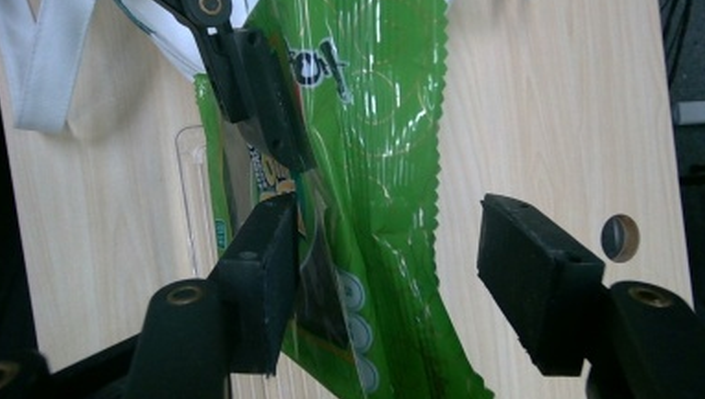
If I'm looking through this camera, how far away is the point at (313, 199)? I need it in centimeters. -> 10 centimeters
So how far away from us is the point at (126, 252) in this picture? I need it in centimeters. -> 30 centimeters
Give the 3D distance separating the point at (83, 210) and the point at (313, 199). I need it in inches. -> 11 inches
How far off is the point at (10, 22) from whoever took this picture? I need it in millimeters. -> 277 millimeters
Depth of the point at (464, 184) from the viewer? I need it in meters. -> 0.36 meters
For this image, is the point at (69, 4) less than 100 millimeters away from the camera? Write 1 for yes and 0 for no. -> 0
